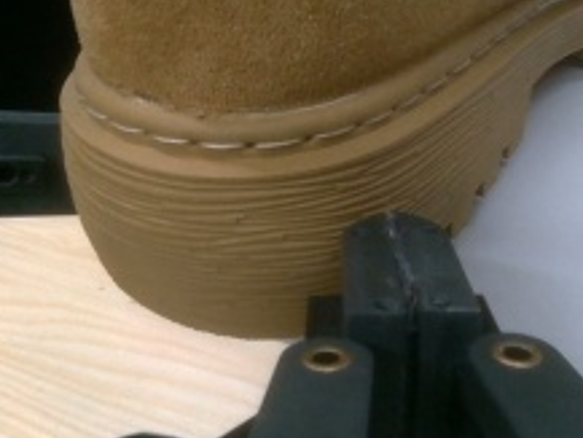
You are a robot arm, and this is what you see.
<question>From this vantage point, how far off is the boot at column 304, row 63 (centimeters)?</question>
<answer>Relative to the camera, the boot at column 304, row 63 sits at a depth of 10.5 centimeters.</answer>
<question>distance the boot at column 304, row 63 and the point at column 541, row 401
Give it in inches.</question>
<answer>In the real scene, the boot at column 304, row 63 and the point at column 541, row 401 are separated by 2.7 inches, point to point.</answer>
